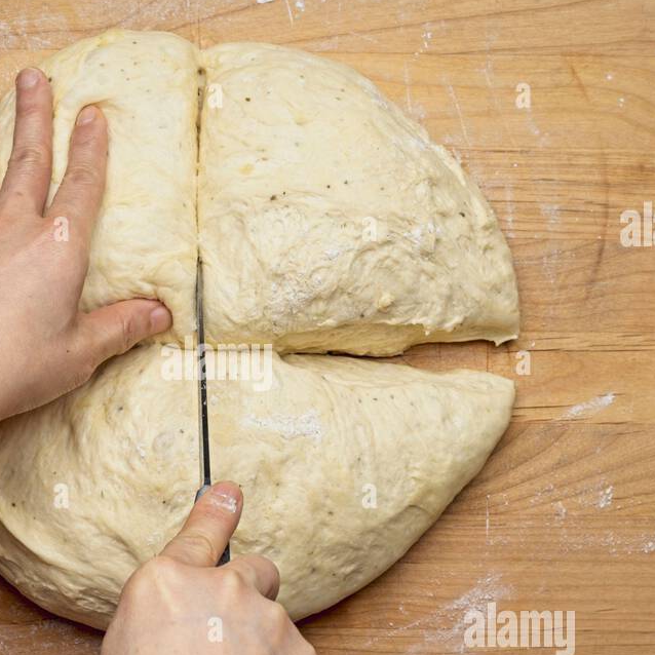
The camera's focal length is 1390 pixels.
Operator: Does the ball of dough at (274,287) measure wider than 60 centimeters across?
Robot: no
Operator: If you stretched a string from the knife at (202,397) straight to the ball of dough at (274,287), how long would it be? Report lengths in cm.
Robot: About 7.7 centimeters apart.
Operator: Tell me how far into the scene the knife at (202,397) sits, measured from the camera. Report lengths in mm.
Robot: About 813 millimeters from the camera.
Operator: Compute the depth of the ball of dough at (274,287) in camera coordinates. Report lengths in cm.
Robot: I'd say 80.7 centimeters.
